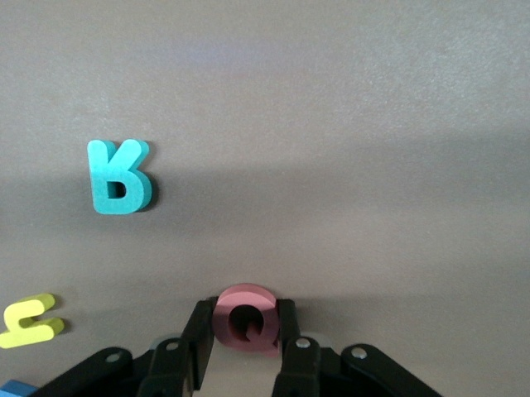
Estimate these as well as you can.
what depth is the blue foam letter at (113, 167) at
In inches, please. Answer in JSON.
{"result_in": 5.6}

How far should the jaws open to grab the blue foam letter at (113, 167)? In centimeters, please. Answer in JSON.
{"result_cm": 2.3}

